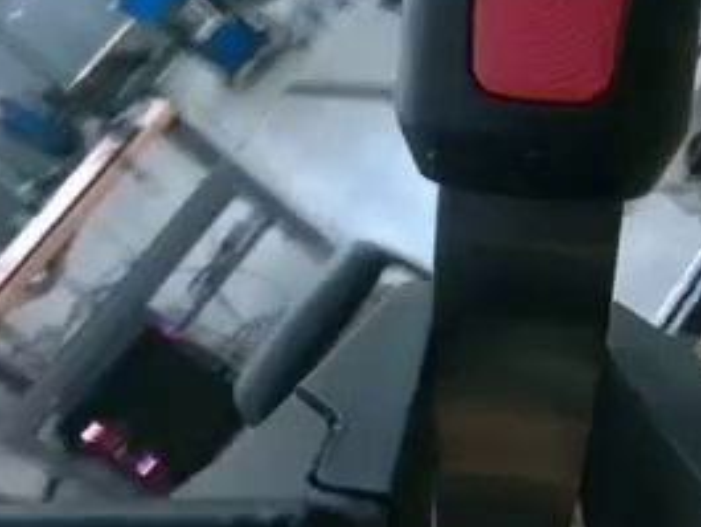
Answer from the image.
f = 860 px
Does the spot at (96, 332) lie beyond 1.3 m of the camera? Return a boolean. True
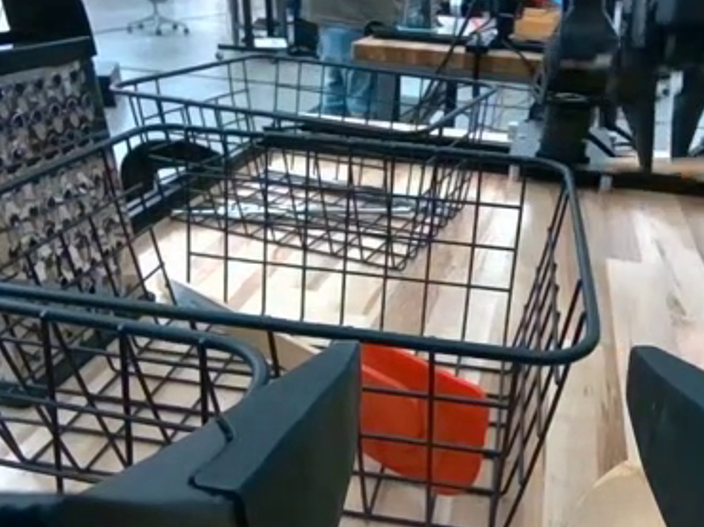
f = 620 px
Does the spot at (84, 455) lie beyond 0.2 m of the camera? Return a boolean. True
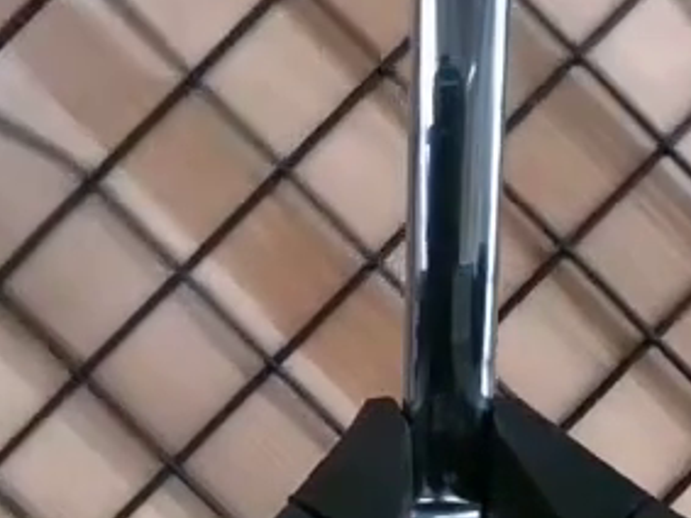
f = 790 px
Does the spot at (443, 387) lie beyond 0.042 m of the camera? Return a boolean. True
